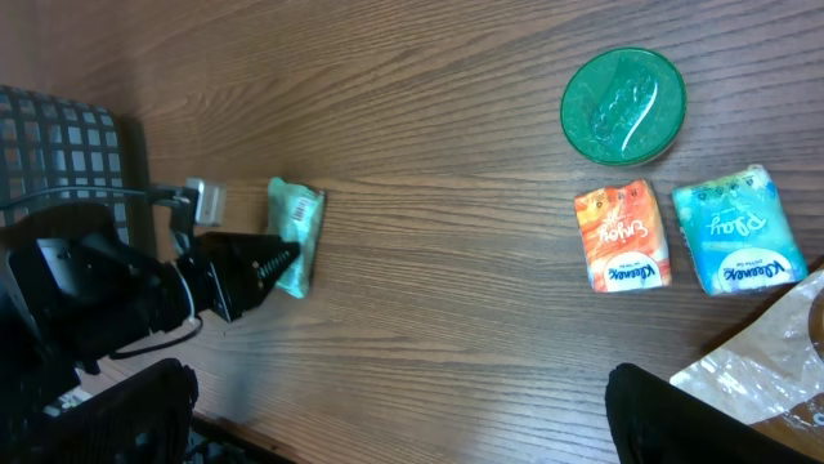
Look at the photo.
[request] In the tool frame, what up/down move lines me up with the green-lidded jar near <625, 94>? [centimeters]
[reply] up by 4.3 centimeters
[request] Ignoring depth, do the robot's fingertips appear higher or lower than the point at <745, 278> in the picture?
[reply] lower
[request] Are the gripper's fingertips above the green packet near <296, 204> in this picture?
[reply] no
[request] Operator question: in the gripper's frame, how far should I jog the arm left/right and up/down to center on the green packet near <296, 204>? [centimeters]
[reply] left by 12.8 centimeters; down by 9.7 centimeters
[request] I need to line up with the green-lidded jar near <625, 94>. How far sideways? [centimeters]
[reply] right by 12.2 centimeters
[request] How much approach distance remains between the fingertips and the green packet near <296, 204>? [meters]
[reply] 0.367 meters
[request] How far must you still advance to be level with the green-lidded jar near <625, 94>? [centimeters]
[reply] 17.5 centimeters
